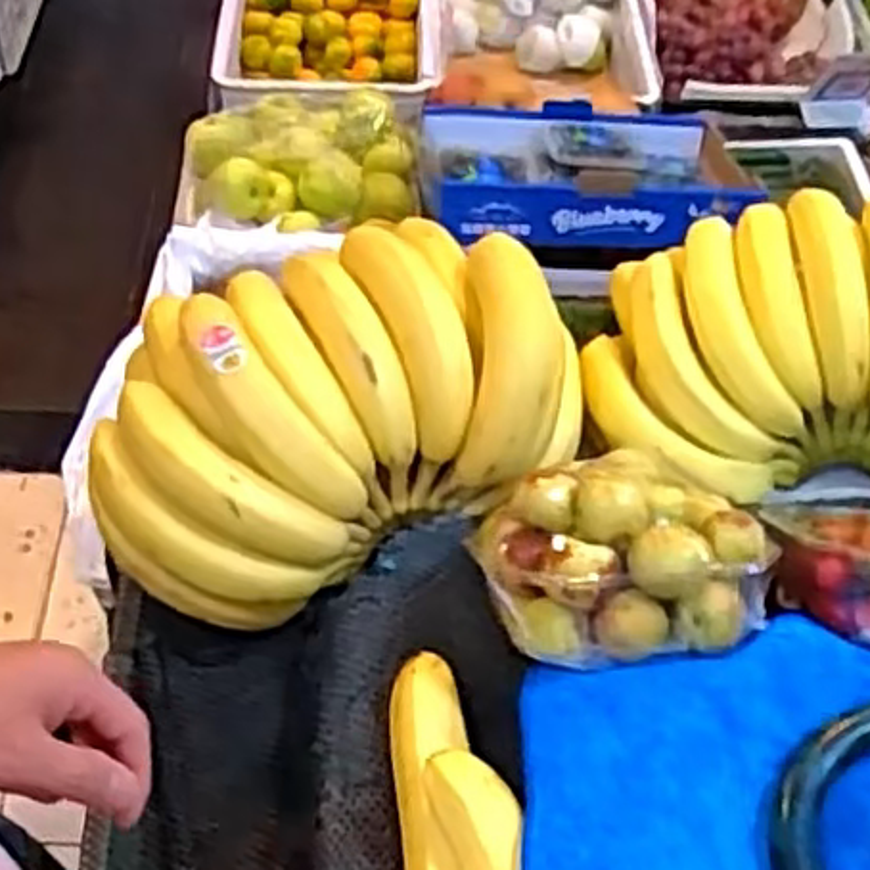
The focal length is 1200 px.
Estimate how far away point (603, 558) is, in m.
0.570
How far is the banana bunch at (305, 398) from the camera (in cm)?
74.3
